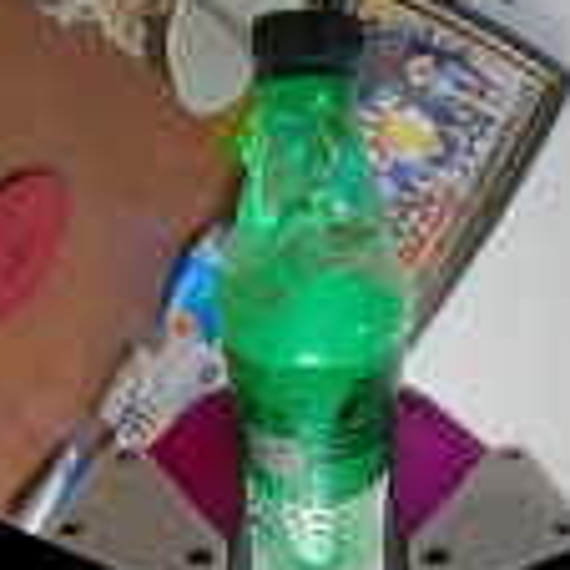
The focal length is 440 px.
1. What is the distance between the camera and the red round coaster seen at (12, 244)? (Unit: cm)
20 centimetres
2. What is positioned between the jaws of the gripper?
A green bottle.
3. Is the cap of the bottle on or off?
The cap is on the bottle.
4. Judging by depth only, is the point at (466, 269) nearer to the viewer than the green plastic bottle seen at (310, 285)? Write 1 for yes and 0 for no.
0
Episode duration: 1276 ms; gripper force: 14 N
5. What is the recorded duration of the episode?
1276 ms
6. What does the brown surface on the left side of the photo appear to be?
It appears to be a brown tabletop with several items on it.
